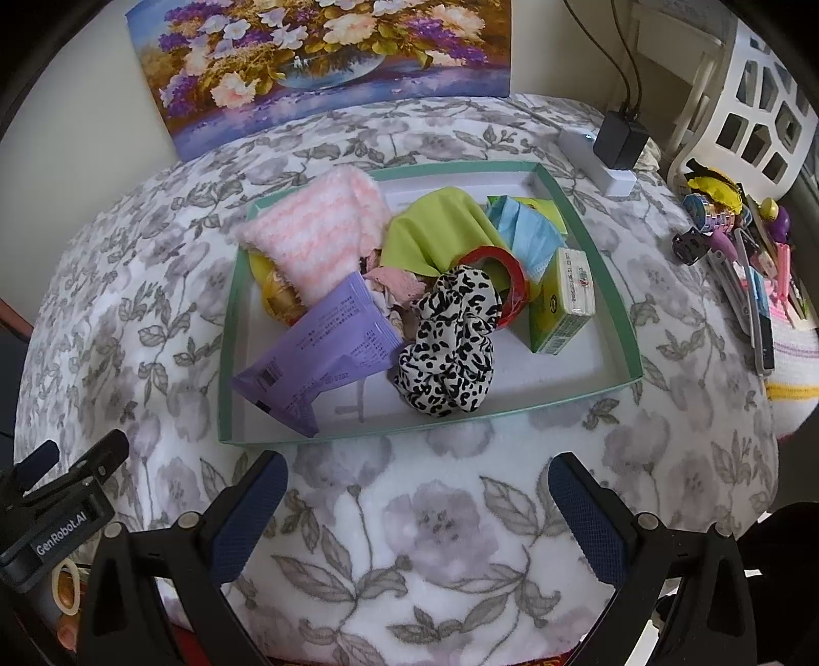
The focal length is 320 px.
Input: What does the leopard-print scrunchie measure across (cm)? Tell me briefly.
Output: 4.8 centimeters or so.
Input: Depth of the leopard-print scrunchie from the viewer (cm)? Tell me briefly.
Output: About 16.5 centimeters.
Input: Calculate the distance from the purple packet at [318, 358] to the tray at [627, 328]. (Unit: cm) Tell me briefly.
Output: Somewhere around 20.8 centimeters.
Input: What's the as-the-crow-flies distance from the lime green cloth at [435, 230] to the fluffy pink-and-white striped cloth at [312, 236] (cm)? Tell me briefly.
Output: roughly 8.7 centimeters
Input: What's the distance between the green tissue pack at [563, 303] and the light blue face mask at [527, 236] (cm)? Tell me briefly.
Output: roughly 7.9 centimeters
